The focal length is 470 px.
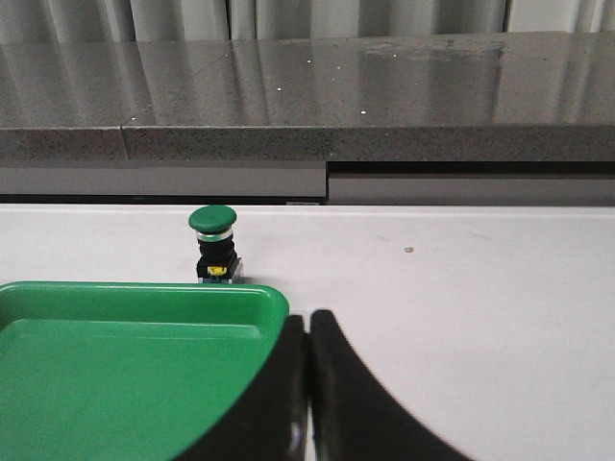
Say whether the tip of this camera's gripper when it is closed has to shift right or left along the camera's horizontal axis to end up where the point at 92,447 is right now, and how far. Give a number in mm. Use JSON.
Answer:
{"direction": "left", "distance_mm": 130}

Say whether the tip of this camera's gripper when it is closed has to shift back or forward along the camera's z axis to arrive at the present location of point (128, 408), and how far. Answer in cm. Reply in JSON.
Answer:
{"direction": "forward", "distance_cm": 19.4}

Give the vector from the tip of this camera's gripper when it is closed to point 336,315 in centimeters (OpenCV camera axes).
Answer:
(2.3, 4.6, 26.9)

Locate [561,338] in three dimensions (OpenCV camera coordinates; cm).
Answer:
(19.1, 8.9, 35.5)

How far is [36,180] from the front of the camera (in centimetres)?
57.0

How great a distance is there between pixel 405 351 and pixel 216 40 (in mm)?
837

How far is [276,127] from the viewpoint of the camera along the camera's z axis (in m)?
0.505

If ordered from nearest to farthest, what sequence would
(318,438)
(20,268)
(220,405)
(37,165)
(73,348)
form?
(318,438) → (220,405) → (73,348) → (20,268) → (37,165)

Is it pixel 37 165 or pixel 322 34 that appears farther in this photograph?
pixel 322 34

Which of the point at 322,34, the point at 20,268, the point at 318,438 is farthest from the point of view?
the point at 322,34

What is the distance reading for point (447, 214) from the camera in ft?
1.721

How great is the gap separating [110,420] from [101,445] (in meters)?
0.018

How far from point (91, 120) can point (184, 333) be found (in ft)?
1.013

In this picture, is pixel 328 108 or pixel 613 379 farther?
pixel 328 108

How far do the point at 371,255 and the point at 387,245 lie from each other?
26mm

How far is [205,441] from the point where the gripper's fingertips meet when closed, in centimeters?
5.4

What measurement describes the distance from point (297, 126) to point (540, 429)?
1.139 ft

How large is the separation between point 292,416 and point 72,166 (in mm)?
561

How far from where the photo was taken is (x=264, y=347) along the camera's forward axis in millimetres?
352

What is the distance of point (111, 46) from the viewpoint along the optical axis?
3.222ft

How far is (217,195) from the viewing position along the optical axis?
0.569m

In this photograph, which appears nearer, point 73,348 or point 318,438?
point 318,438

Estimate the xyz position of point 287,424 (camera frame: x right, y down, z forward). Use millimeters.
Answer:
(-2, 30, 69)

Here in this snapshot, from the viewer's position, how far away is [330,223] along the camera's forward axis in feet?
1.696

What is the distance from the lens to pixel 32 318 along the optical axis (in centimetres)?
39.2

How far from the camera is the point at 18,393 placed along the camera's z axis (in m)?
0.324

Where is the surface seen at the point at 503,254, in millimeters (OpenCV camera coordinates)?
(189, 33, 454)
